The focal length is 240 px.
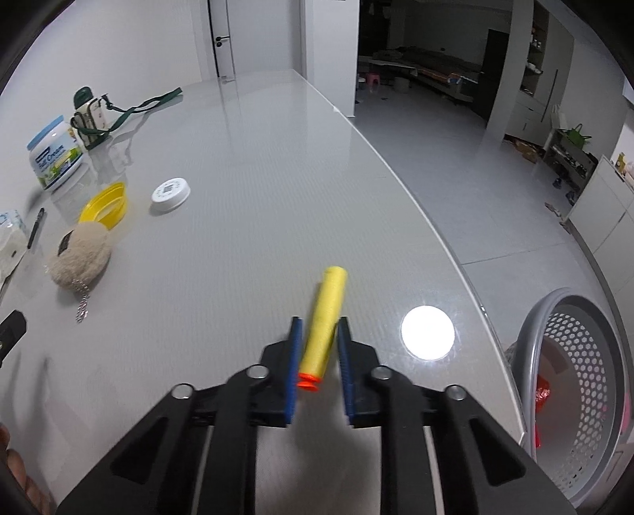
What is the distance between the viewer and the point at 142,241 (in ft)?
0.57

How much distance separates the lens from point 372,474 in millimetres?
87

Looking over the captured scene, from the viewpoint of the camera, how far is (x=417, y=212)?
19.0 centimetres

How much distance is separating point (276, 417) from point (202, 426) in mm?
26

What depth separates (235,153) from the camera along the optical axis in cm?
25.1

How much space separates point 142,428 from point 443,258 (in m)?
0.19

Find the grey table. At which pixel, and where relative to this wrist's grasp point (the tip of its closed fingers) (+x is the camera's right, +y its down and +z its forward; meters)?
(257, 166), offset (-0.063, -0.143, 0.101)

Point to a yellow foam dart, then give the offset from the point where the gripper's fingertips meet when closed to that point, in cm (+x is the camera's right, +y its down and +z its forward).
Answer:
(333, 289), offset (0.7, -2.6, 0.5)

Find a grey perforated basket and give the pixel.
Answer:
(531, 329)

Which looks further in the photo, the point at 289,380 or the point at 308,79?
the point at 308,79

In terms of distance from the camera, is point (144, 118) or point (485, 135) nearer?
point (144, 118)

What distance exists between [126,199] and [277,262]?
223 millimetres

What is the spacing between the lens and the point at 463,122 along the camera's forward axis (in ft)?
7.88

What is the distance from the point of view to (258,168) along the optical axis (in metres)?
0.23

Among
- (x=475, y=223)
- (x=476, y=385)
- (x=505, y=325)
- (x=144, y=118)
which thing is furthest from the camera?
(x=475, y=223)

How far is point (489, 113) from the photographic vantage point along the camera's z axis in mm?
2471

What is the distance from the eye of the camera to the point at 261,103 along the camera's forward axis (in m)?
0.37

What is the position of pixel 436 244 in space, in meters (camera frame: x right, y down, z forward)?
(0.090, -0.020, 0.169)

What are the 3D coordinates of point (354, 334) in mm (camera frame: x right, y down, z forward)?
(20, 35, 132)
